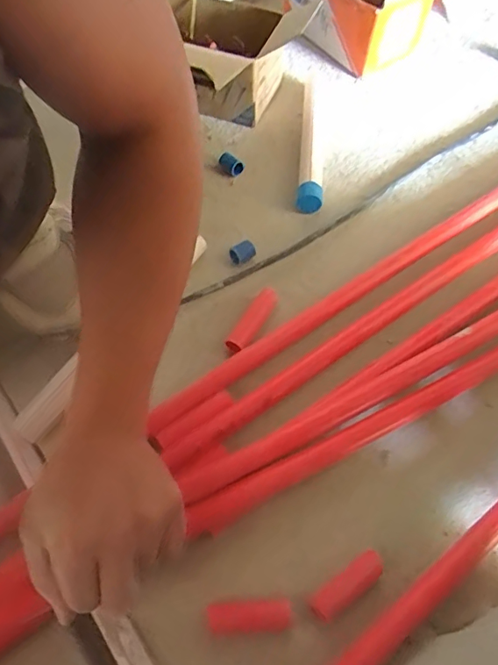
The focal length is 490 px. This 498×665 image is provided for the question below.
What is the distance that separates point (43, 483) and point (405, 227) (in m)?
0.43

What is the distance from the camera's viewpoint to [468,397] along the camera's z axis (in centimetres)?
44.2

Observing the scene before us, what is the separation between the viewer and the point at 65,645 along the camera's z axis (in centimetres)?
34.2

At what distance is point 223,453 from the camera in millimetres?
389

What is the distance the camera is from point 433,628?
1.135ft

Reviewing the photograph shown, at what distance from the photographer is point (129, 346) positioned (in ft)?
1.14

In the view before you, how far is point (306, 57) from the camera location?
709 mm

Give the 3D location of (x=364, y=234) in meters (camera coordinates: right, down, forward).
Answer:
(0.121, -0.103, 0.531)

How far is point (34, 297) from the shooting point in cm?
44.4

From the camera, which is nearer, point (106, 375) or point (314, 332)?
point (106, 375)

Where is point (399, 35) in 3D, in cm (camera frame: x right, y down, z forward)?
(18.4, -36.5, 63.2)

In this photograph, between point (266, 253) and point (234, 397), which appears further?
point (266, 253)

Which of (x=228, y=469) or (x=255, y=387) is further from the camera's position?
(x=255, y=387)

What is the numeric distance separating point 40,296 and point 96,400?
15.8 centimetres

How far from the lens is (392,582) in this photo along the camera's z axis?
1.198 feet

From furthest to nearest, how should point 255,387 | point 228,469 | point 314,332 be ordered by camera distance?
point 314,332, point 255,387, point 228,469

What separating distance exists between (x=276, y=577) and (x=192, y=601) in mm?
66

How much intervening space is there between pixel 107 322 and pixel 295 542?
0.712ft

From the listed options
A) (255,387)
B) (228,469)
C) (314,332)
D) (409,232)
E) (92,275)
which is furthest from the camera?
(409,232)

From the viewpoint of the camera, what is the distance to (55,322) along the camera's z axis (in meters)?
0.44

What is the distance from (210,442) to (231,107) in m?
0.42

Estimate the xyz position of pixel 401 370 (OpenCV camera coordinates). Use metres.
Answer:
(0.131, 0.034, 0.429)

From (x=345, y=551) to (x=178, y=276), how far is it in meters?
0.24
